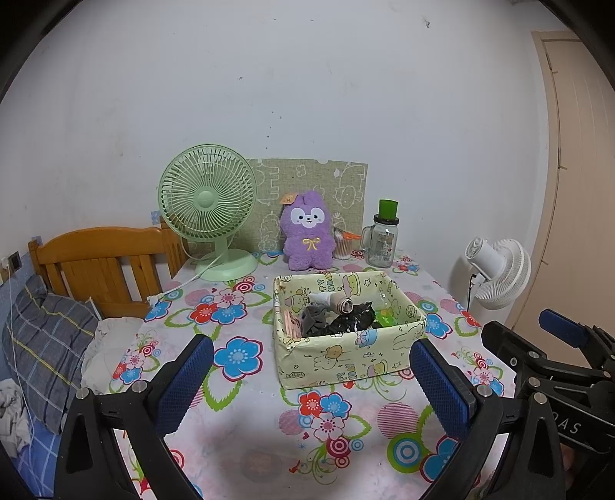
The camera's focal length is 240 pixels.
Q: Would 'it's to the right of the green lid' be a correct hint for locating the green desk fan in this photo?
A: no
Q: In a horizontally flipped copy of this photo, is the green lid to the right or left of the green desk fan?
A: left
